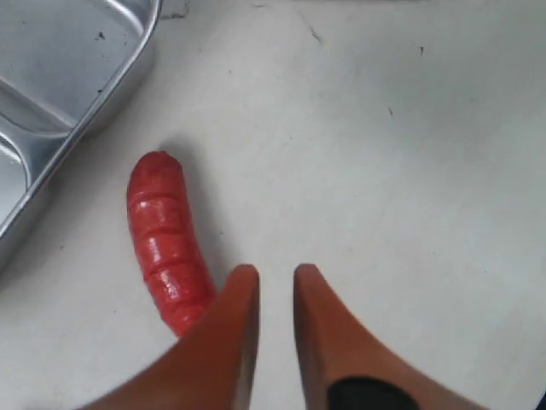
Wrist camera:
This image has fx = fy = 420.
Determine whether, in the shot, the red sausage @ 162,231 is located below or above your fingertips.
above
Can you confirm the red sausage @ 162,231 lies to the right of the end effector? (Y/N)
N
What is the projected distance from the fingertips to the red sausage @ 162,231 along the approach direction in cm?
6.5cm
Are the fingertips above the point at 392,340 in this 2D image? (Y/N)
Y
